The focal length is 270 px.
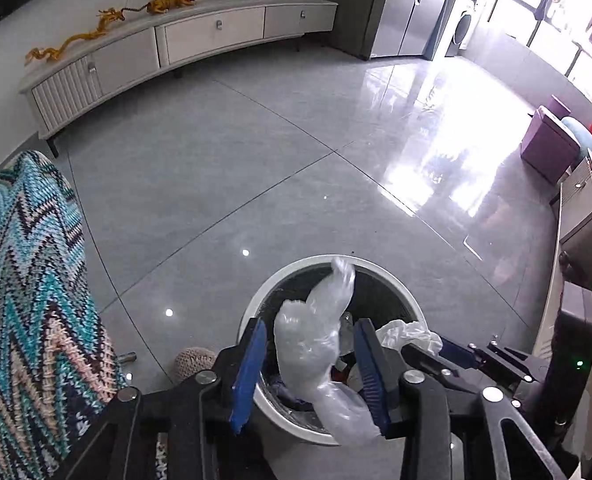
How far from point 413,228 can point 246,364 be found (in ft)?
2.489

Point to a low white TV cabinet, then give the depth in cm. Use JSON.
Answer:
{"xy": [181, 47], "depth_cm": 95.7}

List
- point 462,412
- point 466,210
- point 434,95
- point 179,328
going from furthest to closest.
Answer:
point 434,95 > point 466,210 > point 179,328 > point 462,412

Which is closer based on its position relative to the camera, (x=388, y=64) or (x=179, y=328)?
(x=179, y=328)

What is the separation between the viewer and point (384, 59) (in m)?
1.582

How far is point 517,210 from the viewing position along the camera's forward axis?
881 mm

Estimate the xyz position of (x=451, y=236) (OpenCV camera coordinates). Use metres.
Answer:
(0.485, -0.019, 0.753)

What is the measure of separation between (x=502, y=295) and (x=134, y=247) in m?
1.085

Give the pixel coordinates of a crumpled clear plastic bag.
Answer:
(314, 334)

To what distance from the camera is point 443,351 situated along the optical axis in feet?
0.651

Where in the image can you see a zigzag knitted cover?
(22, 311)

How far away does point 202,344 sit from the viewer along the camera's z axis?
0.532 meters

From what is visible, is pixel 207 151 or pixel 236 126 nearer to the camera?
pixel 207 151

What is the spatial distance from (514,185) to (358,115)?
826mm

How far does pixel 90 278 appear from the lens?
576 millimetres

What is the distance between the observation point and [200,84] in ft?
3.638

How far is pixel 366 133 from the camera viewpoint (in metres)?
0.983

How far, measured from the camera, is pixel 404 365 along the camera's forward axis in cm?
8.1

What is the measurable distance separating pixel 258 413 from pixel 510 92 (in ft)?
12.000

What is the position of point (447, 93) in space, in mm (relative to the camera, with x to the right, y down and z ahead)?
(996, -1007, 1423)
